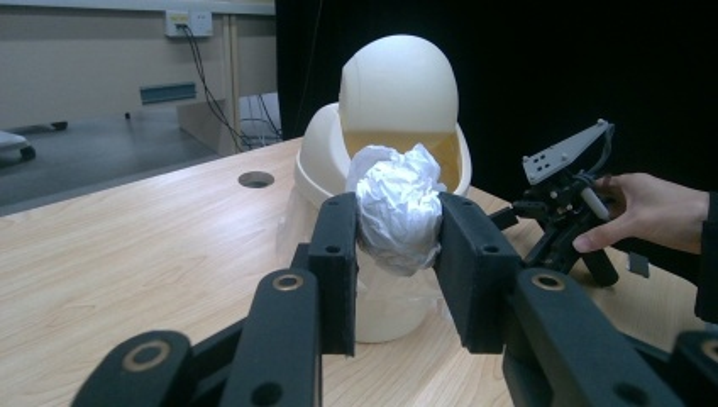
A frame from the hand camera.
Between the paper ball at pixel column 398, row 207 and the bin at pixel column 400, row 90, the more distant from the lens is the bin.
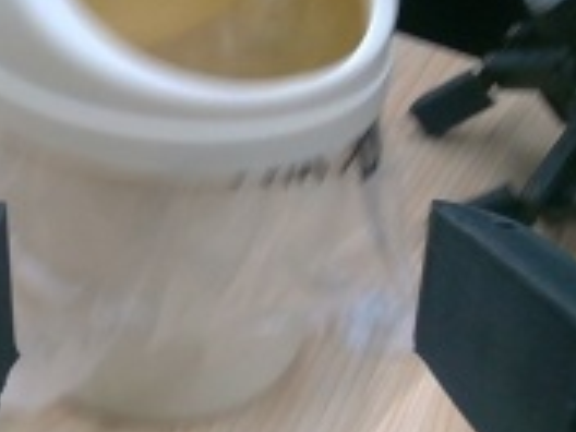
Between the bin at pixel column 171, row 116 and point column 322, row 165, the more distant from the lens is point column 322, row 165.
